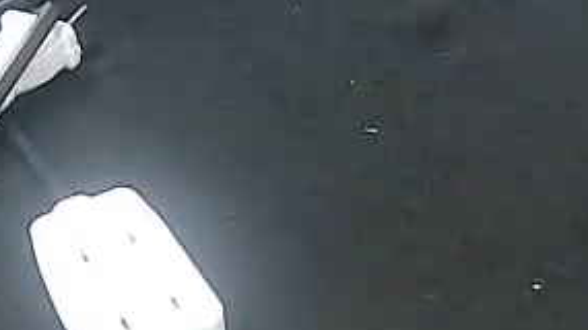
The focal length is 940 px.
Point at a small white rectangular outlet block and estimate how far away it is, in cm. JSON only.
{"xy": [126, 302], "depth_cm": 20.3}
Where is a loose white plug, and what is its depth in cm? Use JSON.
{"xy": [54, 52], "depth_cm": 27.0}
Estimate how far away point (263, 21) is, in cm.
29.7
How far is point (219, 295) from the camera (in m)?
0.232
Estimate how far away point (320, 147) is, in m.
0.264
